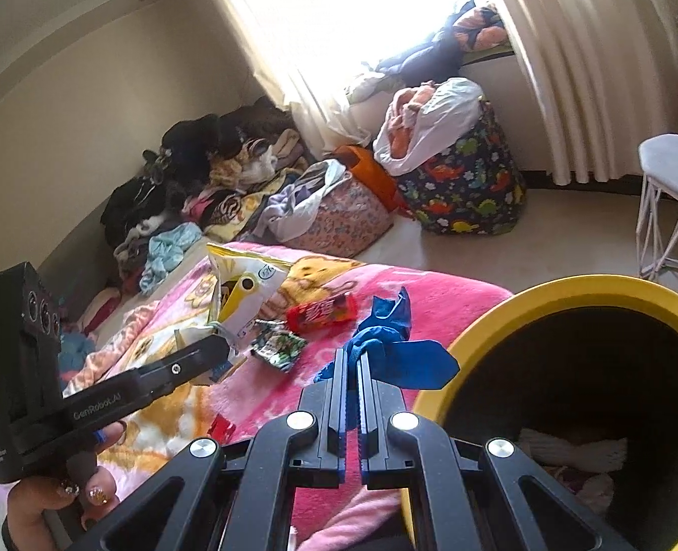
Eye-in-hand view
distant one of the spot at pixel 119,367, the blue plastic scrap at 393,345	The spot at pixel 119,367
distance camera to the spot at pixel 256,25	53.9 in
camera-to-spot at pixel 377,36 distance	55.6 in
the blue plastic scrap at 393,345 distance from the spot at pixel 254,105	87.3 in
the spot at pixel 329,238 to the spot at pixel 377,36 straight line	49.8 in
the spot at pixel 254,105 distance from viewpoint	73.8 in
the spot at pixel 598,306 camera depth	7.7 in
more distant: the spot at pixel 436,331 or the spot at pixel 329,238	The spot at pixel 329,238
